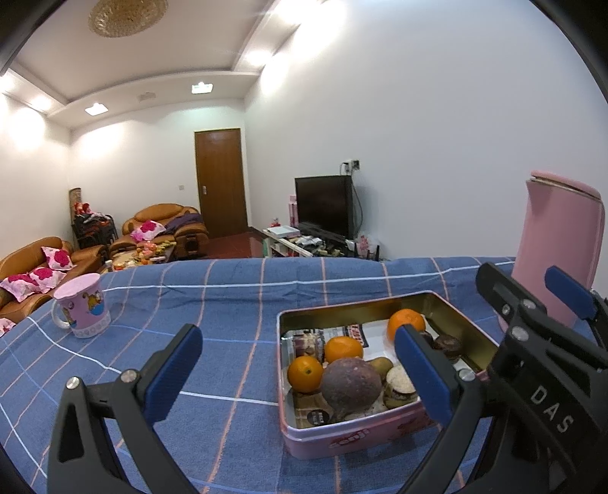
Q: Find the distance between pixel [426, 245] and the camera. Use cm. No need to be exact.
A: 117 cm.
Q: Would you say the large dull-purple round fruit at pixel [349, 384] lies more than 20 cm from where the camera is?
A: No.
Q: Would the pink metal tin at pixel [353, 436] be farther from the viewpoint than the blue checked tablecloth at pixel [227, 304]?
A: No.
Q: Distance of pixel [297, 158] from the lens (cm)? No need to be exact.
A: 236 cm.
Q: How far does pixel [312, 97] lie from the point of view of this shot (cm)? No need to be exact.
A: 183 cm.
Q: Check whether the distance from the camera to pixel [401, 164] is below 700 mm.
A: No.
